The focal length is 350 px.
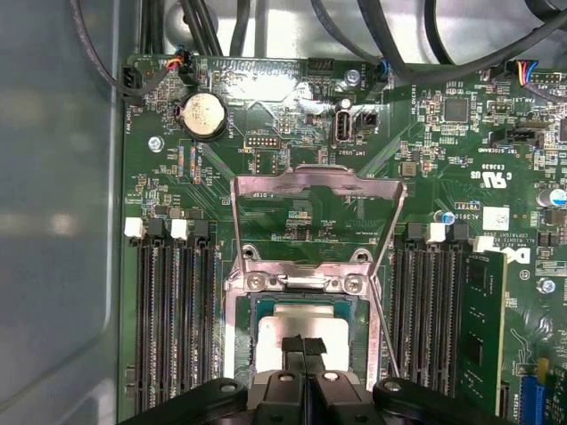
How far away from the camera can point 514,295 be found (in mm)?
176

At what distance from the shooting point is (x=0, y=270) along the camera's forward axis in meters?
0.103

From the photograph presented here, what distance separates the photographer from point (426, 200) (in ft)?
0.575

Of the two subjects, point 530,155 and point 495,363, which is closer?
point 495,363

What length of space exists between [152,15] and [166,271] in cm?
13.6

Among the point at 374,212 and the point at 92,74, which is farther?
the point at 374,212

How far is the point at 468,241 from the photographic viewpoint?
16.4 centimetres

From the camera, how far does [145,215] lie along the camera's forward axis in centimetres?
17.4

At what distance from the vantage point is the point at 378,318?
0.570 ft

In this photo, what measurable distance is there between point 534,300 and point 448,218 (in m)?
0.063

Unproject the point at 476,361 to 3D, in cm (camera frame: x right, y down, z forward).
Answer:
(8.7, 6.7, 15.6)

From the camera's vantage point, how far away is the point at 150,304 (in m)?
0.173

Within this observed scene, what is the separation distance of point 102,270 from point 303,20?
0.162 meters

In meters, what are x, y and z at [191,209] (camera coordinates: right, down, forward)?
(-0.046, -0.001, 0.174)

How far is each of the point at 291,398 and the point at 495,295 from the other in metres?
0.101

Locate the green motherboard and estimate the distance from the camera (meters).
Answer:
(267, 88), 0.174 meters

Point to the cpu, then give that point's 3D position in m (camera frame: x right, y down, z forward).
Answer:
(285,324), at (0.001, 0.052, 0.162)

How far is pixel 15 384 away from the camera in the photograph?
0.361 feet
